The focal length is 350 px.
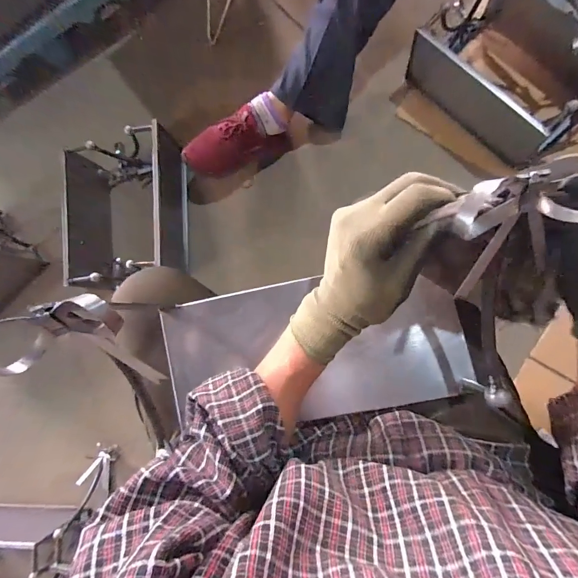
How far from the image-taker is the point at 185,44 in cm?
90.0

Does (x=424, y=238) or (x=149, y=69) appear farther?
(x=149, y=69)

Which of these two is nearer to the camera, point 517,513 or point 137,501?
point 517,513

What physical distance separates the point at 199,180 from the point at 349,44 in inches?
16.65

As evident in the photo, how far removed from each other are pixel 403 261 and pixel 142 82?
3.227 feet

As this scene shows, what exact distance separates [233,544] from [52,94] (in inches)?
50.62

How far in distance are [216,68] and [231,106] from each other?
3.69 inches

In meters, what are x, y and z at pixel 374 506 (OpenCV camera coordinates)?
(0.064, 0.161, 0.263)

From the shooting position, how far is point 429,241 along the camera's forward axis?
0.735 ft

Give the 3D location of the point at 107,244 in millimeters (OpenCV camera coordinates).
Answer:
(-455, -112, 885)

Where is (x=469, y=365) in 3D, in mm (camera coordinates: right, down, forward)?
(183, 77, 358)

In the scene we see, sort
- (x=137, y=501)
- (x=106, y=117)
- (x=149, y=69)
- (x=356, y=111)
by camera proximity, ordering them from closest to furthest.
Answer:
(x=137, y=501)
(x=356, y=111)
(x=149, y=69)
(x=106, y=117)

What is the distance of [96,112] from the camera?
3.688 ft

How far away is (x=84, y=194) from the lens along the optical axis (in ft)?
2.72

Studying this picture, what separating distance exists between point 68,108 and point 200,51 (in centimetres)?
48.7

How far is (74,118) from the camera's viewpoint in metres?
1.11

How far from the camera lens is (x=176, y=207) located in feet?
2.95

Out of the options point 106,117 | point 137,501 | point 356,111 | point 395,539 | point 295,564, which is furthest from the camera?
point 106,117

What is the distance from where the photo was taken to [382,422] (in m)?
0.35

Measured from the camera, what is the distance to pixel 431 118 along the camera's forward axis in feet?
2.66

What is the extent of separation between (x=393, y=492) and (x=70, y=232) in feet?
2.70

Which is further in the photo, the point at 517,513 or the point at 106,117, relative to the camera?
the point at 106,117

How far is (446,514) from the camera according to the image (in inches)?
9.14
